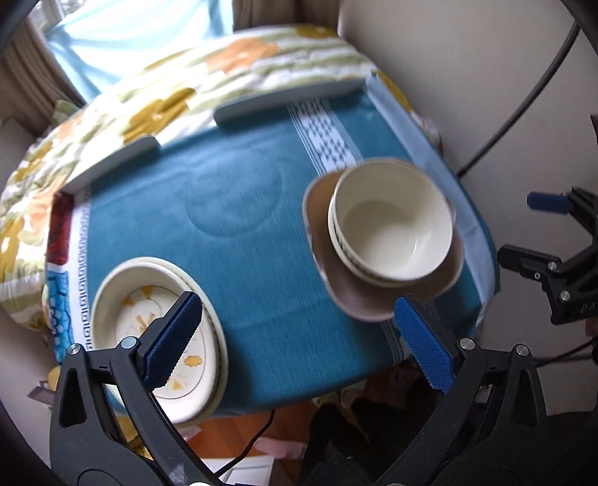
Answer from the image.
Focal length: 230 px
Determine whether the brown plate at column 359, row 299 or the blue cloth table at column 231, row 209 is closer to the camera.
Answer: The brown plate
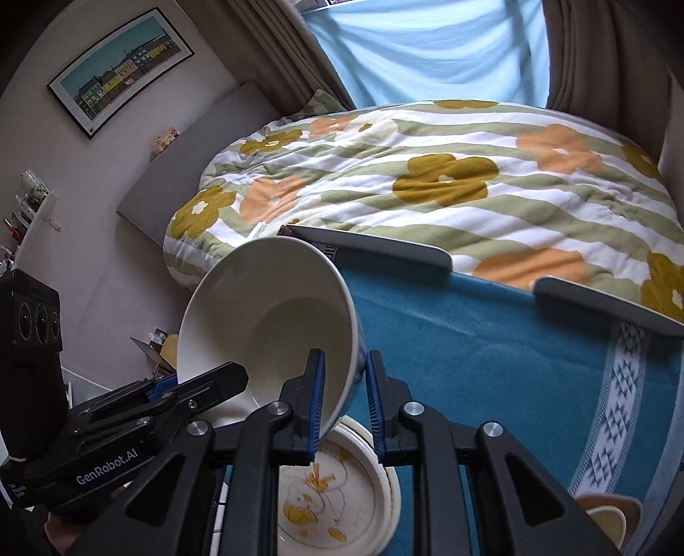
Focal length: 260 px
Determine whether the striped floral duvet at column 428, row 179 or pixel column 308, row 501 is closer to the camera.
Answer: Pixel column 308, row 501
